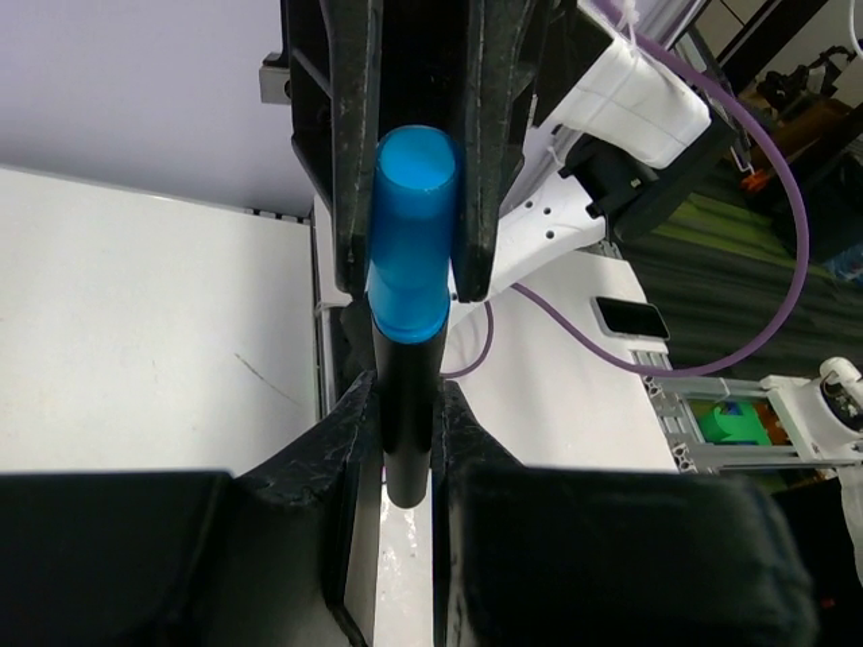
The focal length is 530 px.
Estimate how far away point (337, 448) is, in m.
0.091
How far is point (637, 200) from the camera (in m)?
0.427
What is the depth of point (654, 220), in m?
0.445
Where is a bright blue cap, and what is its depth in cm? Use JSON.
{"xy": [414, 201], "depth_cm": 8.7}
